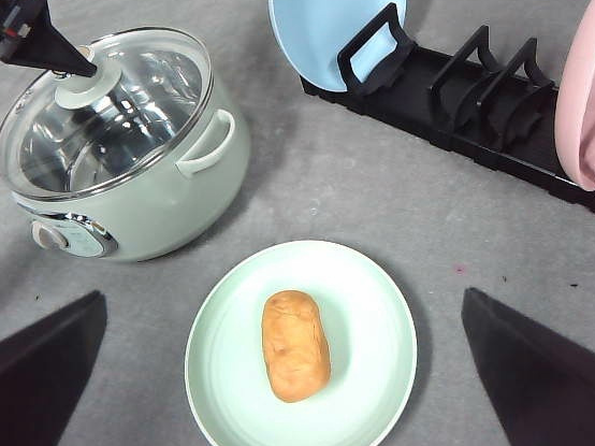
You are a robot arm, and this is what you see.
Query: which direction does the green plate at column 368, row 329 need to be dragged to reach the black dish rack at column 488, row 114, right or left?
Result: right
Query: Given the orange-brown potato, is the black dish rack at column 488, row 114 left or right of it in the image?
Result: right
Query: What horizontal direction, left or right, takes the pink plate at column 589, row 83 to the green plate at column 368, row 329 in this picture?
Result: left
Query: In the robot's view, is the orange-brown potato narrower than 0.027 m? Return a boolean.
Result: false
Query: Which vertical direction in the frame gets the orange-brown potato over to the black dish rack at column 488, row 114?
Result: up
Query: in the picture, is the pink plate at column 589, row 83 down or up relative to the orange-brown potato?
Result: up
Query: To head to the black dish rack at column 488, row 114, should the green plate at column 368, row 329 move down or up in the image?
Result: up
